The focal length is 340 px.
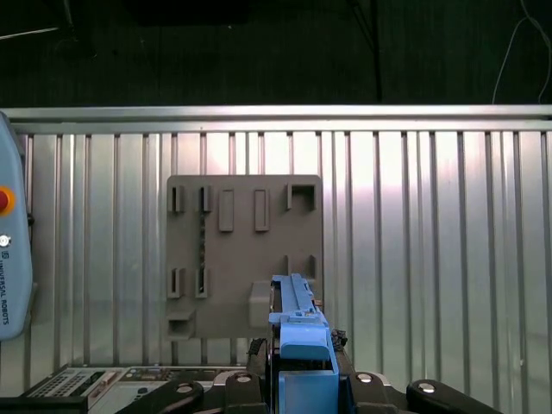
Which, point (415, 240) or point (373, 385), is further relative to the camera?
point (415, 240)

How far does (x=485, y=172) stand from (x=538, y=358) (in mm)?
265

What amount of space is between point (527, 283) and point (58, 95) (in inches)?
59.96

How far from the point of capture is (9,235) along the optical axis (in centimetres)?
41.7

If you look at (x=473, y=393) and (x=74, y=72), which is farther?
(x=74, y=72)

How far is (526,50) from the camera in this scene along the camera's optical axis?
4.329 ft

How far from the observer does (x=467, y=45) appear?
51.61 inches

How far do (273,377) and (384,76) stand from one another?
1.366 m

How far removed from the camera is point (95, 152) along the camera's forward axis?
1.520ft

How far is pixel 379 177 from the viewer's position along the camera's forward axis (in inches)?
18.48

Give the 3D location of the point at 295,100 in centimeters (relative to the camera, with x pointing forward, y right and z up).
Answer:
(128.3, 7.2, 41.6)

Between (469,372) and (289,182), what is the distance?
358mm

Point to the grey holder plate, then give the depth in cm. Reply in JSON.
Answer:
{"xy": [241, 251], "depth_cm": 45.1}

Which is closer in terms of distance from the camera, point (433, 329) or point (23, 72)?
point (433, 329)

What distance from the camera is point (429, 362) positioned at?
0.461 m

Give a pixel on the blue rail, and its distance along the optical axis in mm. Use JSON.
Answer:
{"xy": [297, 323], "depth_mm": 134}

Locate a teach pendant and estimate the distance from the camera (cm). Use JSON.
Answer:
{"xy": [13, 258], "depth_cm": 41.7}

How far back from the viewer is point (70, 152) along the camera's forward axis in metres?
0.462

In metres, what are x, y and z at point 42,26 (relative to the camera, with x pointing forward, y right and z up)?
(1.237, -0.856, 0.677)

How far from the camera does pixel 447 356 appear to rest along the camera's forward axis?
461 millimetres
